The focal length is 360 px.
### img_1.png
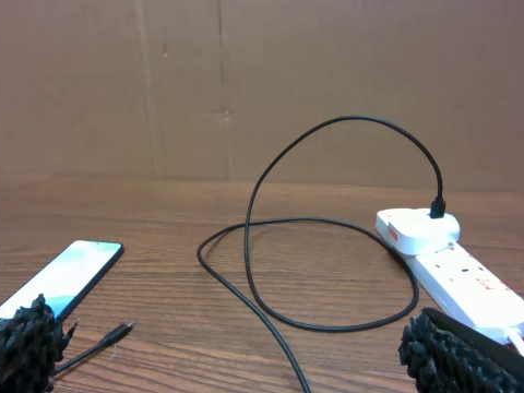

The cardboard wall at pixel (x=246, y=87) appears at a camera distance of 58.6 cm.
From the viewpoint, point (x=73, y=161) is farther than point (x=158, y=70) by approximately 9.9 cm.
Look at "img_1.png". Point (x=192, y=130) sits 63.0 cm from the camera.
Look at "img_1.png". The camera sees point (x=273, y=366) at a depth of 29.7 cm.
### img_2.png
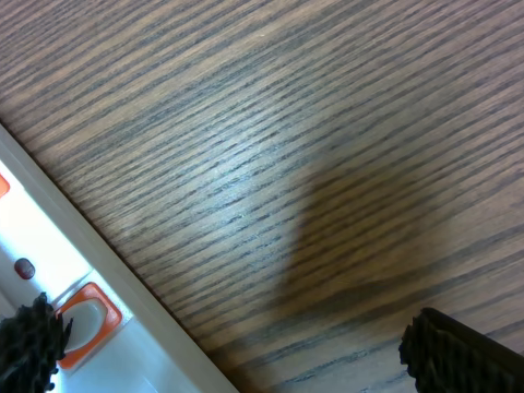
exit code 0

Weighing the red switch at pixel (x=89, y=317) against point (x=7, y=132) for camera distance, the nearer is the red switch at pixel (x=89, y=317).
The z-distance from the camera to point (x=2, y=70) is 12.8 cm.
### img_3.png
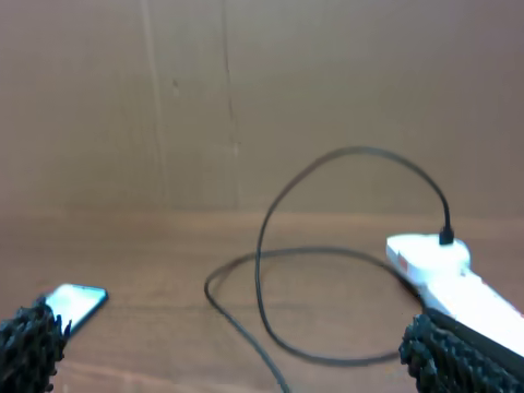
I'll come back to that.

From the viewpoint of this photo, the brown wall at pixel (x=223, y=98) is 60.5 cm away.
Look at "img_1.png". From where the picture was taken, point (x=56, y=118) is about 66.1 cm away.
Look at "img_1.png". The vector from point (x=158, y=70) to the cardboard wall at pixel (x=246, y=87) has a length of 15.4 cm.
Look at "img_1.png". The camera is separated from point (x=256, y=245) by 45.9 cm.
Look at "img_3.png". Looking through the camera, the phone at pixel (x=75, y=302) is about 41.7 cm away.
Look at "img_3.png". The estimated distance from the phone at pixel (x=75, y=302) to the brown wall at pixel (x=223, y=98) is 38.6 cm.
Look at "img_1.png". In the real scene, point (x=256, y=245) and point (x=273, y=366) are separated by 18.2 cm, point to point.
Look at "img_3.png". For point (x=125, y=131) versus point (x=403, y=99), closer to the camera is point (x=403, y=99).
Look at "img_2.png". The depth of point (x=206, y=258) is 12.2 cm.
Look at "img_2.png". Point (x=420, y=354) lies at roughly 9.5 cm from the camera.
